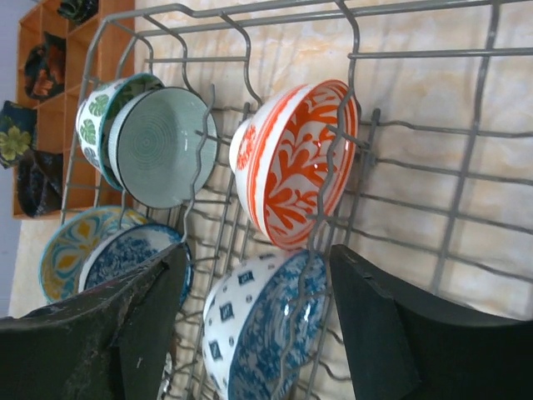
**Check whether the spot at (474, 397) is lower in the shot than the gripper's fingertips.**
Yes.

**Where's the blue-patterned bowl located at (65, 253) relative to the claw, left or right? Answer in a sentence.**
In the photo, the blue-patterned bowl located at (65, 253) is found to the left of the gripper.

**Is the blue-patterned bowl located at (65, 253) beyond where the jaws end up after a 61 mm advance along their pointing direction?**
yes

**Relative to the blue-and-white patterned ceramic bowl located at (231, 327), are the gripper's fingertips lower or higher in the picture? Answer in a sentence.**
The gripper's fingertips are higher in the picture.

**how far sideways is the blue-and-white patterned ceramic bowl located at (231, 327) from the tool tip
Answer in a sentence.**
The arm's lateral step to align the jaws with the blue-and-white patterned ceramic bowl located at (231, 327) is 1.6 cm left.

